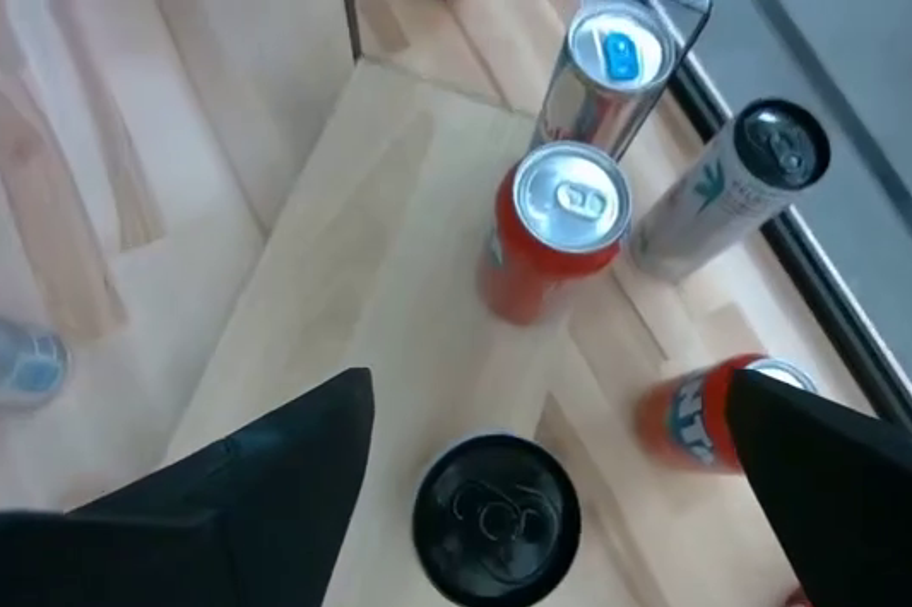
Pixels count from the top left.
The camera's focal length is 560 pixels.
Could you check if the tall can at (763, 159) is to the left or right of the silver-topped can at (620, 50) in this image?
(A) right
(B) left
(A) right
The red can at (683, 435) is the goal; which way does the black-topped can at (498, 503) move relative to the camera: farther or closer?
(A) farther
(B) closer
(A) farther
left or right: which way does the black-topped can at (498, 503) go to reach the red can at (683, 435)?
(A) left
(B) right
(B) right
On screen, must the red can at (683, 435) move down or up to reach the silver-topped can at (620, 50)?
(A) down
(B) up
(B) up
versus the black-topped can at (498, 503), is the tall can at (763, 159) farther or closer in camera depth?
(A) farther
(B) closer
(A) farther
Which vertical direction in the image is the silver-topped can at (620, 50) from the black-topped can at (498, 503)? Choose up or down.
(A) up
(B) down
(A) up
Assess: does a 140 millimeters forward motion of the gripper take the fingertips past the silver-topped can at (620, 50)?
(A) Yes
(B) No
(B) No
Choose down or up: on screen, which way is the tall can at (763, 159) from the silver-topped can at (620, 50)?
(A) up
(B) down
(B) down
